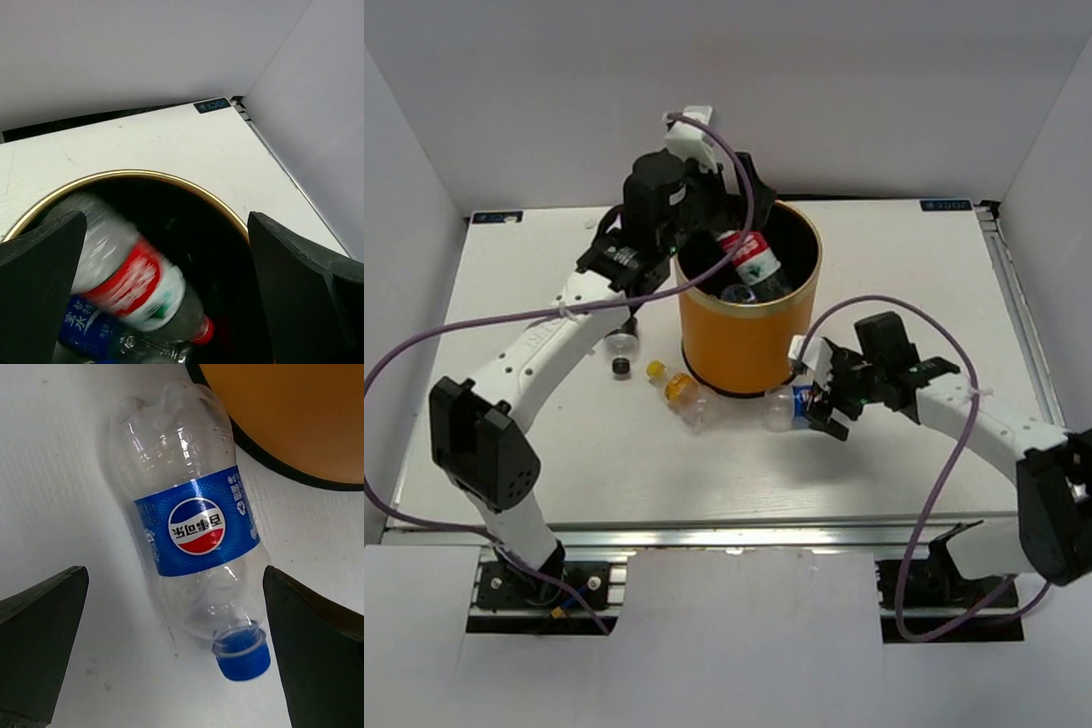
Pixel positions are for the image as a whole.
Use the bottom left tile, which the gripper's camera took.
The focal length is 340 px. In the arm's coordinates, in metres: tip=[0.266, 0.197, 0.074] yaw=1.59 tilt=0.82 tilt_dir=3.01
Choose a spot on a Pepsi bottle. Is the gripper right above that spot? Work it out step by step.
Pepsi bottle: pixel (193, 533)
Going straight down, the gripper lands at: (170, 567)
Gap right in the image ≈ 0.010 m
Gap up in the image ≈ 0.018 m
Image right, in the arm's axes = (cos(yaw), sin(yaw)) = (cos(1.59), sin(1.59)) = (-0.019, 1.000)
Image up, in the arm's axes = (-sin(yaw), cos(yaw)) = (-1.000, -0.019)
Move = gap right × image right + gap up × image up = 0.010 × (-0.019, 1.000) + 0.018 × (-1.000, -0.019) = (-0.018, 0.010) m
Target = tip + move = (0.266, 0.197) + (-0.018, 0.010) = (0.248, 0.207) m
Distance to move = √((-0.018)² + 0.010²) = 0.021 m
Lined up (within 0.02 m)? 0.021 ≥ 0.02, so no
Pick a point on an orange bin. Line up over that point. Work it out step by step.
Orange bin: pixel (326, 404)
Going straight down, the gripper lands at: (170, 567)
Gap right in the image ≈ 0.053 m
Gap up in the image ≈ 0.068 m
Image right, in the arm's axes = (cos(yaw), sin(yaw)) = (cos(1.59), sin(1.59)) = (-0.019, 1.000)
Image up, in the arm's axes = (-sin(yaw), cos(yaw)) = (-1.000, -0.019)
Move = gap right × image right + gap up × image up = 0.053 × (-0.019, 1.000) + 0.068 × (-1.000, -0.019) = (-0.069, 0.052) m
Target = tip + move = (0.266, 0.197) + (-0.069, 0.052) = (0.197, 0.249) m
Distance to move = √((-0.069)² + 0.052²) = 0.086 m
Lined up to begin with (within 0.02 m)? 0.086 ≥ 0.02, so no
